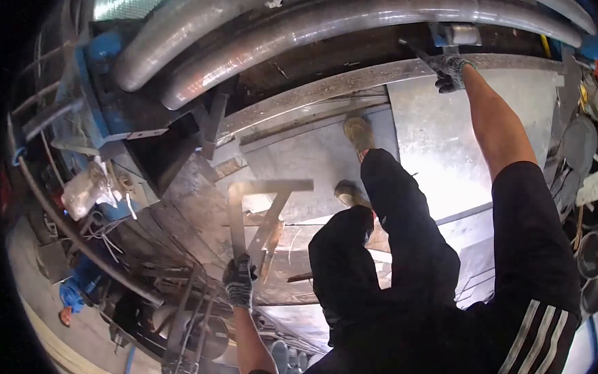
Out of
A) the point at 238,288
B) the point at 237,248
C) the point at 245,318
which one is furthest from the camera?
the point at 237,248

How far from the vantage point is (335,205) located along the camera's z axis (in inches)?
42.49

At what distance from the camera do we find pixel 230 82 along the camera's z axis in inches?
29.48

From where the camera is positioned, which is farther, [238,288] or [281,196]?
[281,196]

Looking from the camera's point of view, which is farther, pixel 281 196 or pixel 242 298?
pixel 281 196

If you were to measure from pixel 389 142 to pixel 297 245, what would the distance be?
903 millimetres

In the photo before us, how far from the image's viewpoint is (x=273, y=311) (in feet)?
7.317

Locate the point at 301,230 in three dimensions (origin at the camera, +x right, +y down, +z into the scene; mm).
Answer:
(13, 275, 1319)

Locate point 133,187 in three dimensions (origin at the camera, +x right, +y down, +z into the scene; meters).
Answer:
(-0.602, 0.004, 0.585)

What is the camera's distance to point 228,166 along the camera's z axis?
1092 millimetres

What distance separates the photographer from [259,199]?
124.4cm

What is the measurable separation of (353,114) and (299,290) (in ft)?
5.383

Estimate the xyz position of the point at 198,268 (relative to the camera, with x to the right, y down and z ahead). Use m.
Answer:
(-0.980, 0.773, 1.745)

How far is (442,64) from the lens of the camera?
13.48 inches

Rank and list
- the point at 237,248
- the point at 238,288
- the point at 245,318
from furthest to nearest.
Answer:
the point at 237,248, the point at 238,288, the point at 245,318

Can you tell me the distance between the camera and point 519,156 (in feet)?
0.507

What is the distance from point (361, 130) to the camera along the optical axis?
815 mm

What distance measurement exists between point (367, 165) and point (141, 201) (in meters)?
0.823

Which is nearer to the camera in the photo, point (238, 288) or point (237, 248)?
point (238, 288)

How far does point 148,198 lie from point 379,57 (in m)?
1.029

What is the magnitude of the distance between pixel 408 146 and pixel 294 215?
2.342 feet

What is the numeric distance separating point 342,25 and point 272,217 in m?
0.573

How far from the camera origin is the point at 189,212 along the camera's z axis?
1.314 meters
